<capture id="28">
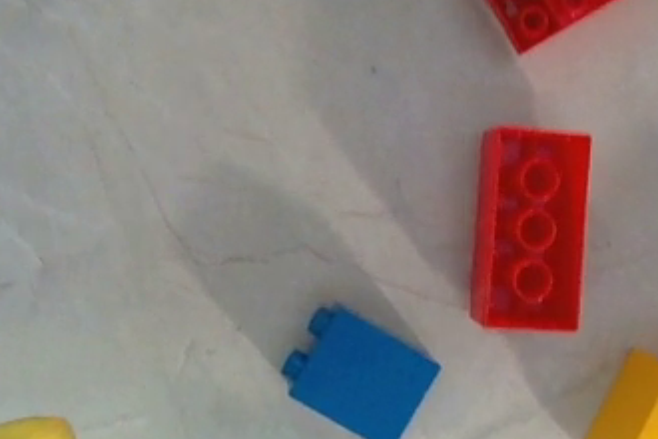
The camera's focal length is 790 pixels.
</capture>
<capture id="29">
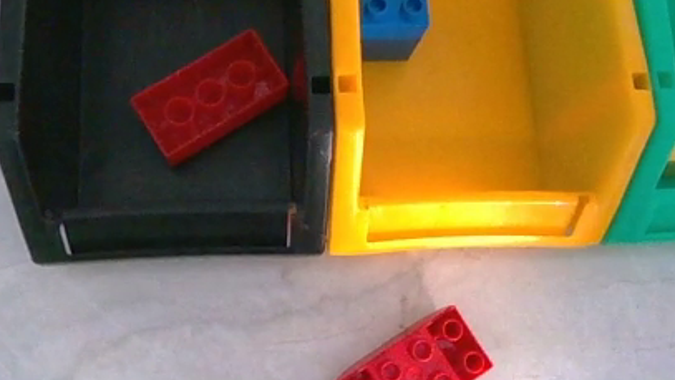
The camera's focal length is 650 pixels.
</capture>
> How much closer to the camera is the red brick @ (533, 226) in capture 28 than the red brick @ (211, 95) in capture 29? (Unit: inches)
1.6
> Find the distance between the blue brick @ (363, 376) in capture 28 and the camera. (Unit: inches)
9.7
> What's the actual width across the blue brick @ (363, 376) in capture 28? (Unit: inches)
1.6
